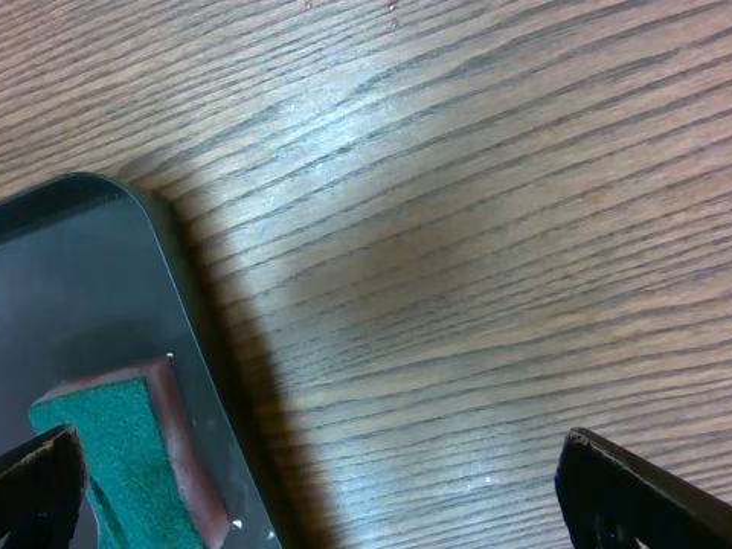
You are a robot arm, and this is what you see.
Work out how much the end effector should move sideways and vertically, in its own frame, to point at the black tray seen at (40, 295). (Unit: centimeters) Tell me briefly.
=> Move 12.8 centimeters left and 3.1 centimeters down.
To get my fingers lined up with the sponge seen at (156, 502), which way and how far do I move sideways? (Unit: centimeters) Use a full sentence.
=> The side offset from the fingertips to the sponge seen at (156, 502) works out to 6.9 centimeters left.
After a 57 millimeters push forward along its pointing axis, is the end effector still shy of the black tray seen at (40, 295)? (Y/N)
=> Y
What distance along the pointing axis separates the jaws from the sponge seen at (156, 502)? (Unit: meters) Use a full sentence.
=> The approach-axis offset between the TCP and the sponge seen at (156, 502) is 0.076 meters.
